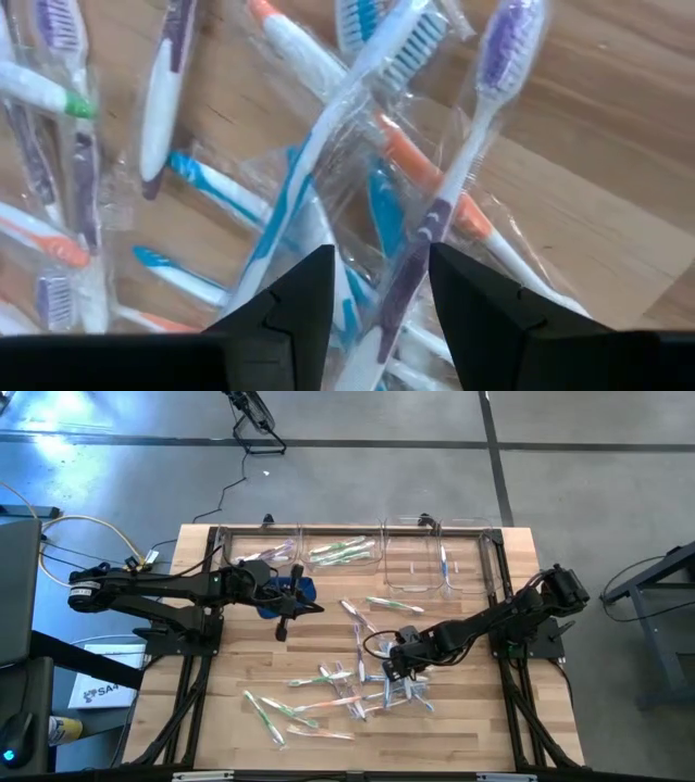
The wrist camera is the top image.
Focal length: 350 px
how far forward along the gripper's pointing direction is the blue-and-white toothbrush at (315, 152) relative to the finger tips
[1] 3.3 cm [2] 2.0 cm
[2]

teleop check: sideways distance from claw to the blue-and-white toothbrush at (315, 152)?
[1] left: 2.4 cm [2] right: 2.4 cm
[1]

